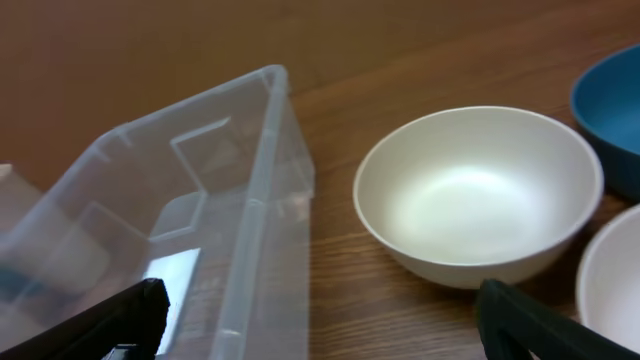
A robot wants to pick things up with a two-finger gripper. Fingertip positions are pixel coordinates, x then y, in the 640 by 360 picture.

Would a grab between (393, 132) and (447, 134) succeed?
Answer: No

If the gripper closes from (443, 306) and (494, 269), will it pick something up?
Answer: No

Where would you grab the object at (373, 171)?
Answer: [[463, 260], [476, 320]]

